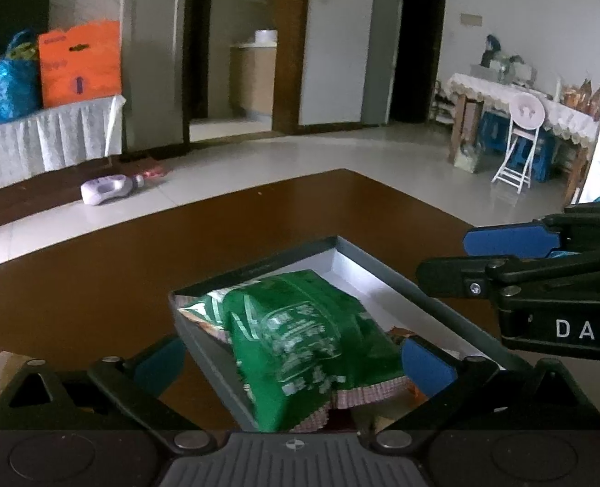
A string stretched from the dark brown wooden table @ (81, 277) to the crinkled green foil snack bag @ (310, 336) would measure 26 centimeters.
The camera sees the dark brown wooden table @ (81, 277) at a depth of 29 centimeters.
In this image, the depth of point (89, 282) is roughly 29 centimeters.
Ranking point (237, 10) and the crinkled green foil snack bag @ (310, 336) by depth, the farther comes out as point (237, 10).
The vector from point (237, 10) to point (359, 118) has a length of 176 centimeters.
